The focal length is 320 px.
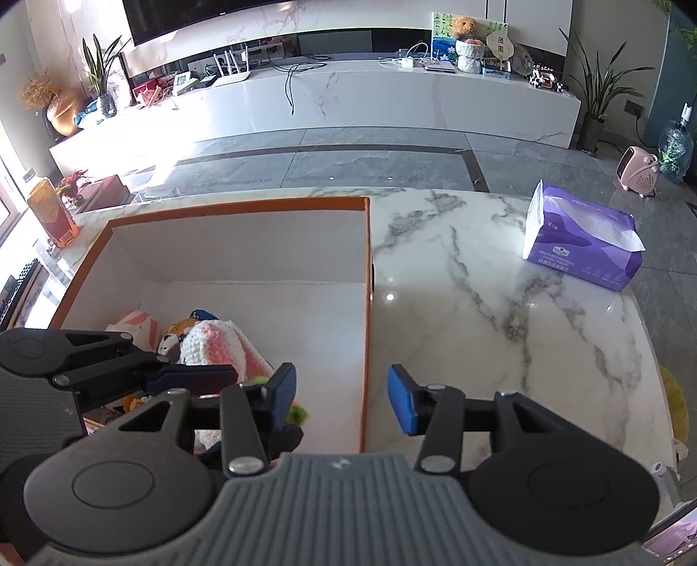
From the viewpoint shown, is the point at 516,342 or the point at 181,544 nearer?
the point at 181,544

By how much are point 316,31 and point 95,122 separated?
1502 millimetres

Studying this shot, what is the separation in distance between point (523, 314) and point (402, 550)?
338 millimetres

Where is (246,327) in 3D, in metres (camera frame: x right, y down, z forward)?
(-0.102, 0.036, 0.331)

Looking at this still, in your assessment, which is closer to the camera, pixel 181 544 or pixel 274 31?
pixel 181 544

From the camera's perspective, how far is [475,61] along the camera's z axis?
1.175 metres

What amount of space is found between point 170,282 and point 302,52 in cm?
164.8

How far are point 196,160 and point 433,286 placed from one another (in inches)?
60.71

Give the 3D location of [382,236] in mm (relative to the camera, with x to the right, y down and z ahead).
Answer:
(48, -71, 402)

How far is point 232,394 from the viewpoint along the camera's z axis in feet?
0.305

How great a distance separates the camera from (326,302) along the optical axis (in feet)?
1.118

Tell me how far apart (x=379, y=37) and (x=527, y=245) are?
1.583 metres

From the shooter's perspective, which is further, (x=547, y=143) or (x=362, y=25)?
(x=547, y=143)

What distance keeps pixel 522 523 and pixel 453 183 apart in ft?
4.110

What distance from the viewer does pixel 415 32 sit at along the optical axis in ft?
4.098

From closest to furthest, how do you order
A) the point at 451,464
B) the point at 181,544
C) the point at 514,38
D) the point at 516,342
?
the point at 181,544 → the point at 451,464 → the point at 516,342 → the point at 514,38

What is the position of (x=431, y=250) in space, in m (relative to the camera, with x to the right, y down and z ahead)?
(0.105, -0.051, 0.382)

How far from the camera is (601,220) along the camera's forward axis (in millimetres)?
301

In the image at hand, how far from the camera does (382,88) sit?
1293 mm

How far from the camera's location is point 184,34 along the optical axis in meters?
1.220

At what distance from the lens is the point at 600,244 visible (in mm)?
288

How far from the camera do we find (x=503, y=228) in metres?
0.399

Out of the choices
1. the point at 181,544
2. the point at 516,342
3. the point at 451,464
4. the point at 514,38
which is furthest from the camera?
the point at 514,38
